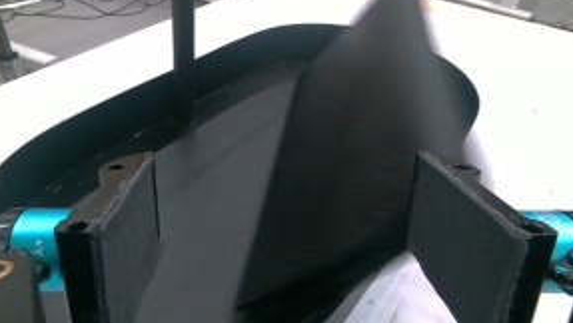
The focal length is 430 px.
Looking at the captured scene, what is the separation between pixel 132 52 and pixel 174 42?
0.554ft

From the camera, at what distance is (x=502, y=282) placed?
2.96 inches

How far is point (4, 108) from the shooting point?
0.283m

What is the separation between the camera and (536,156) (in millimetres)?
275

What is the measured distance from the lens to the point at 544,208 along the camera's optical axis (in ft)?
0.777

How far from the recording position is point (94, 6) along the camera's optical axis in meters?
2.043

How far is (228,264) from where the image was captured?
0.606 ft

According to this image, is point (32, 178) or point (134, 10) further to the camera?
point (134, 10)

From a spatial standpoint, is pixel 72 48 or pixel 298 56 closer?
pixel 298 56

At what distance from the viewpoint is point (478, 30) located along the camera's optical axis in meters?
0.434

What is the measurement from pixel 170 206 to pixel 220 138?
6.1 centimetres

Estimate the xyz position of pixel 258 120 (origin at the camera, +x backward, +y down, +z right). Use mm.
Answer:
(-272, -25, -18)

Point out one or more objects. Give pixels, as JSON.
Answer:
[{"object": "black sheet", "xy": [352, 140]}]

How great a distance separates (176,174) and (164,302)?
0.255ft

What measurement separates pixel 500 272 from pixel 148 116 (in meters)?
0.209

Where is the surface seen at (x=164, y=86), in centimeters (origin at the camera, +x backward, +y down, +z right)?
(-24.4, -4.3, -7.0)

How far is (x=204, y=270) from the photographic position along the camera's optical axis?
0.592 ft

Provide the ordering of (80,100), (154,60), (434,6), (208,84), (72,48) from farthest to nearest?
1. (72,48)
2. (434,6)
3. (154,60)
4. (80,100)
5. (208,84)
